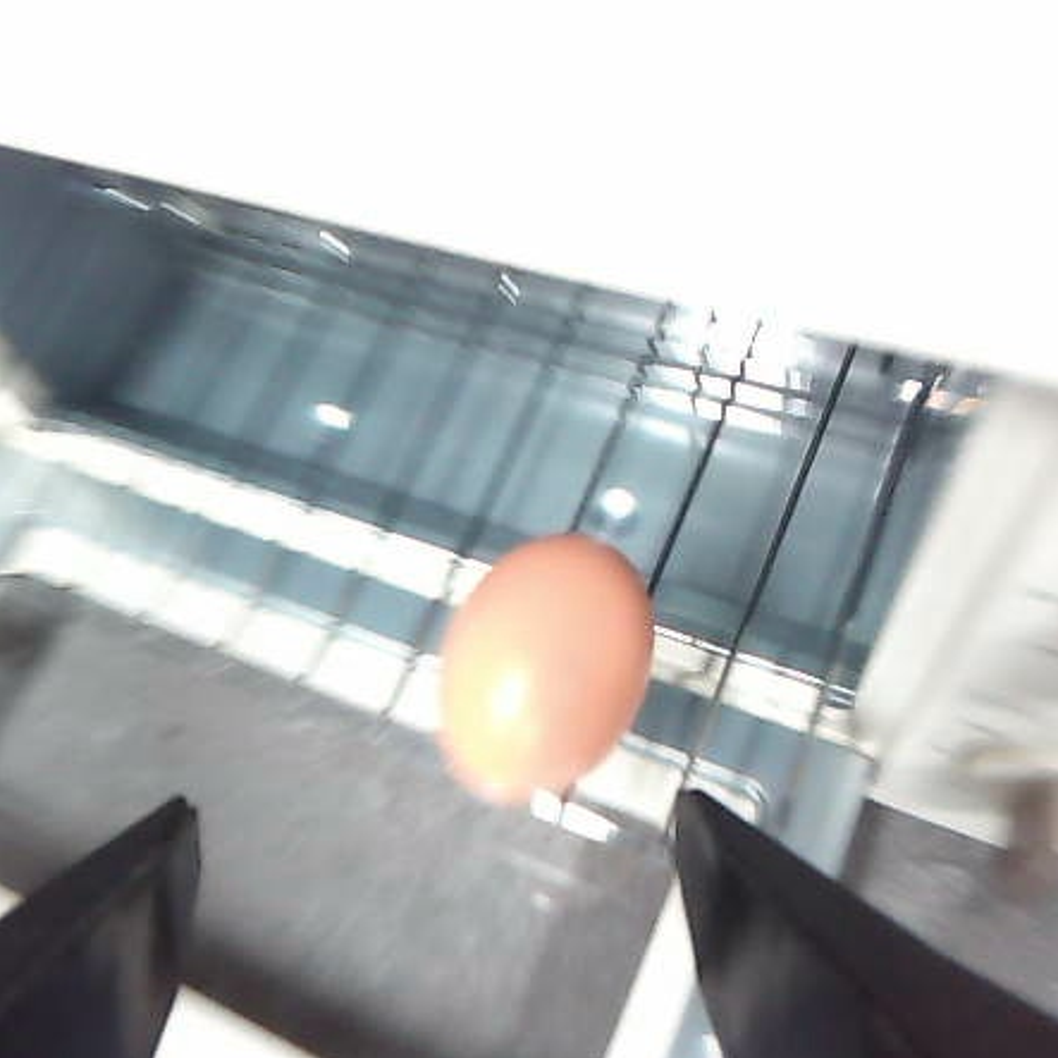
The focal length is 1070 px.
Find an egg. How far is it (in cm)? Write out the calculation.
Position in the image: (550, 638)
Edges: (543, 785), (550, 535)
Span in pixels = √((550 - 543)² + (785 - 535)²) = 250 px
Real span ≈ 5.9 cm
Distance = focal length × real span / span in pixels = 1070 × 5.9 / 250 = 25.3 cm
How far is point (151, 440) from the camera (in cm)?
36.7
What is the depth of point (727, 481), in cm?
33.4
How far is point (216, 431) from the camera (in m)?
0.379
